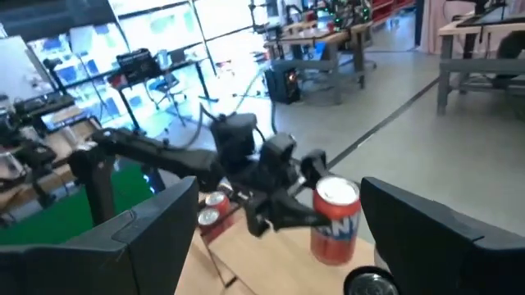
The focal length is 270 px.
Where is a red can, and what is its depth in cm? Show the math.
Location: (336, 192)
Edges: (333, 265), (338, 176)
Apparent size = sqrt((338 - 333)^2 + (265 - 176)^2) = 89 px
Physical size ≈ 12.7 cm
Depth = focal length * physical size / apparent size = 270 * 12.7 / 89 = 38.5 cm
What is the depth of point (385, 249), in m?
0.091
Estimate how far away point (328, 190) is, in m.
0.358
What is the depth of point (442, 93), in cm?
269.9
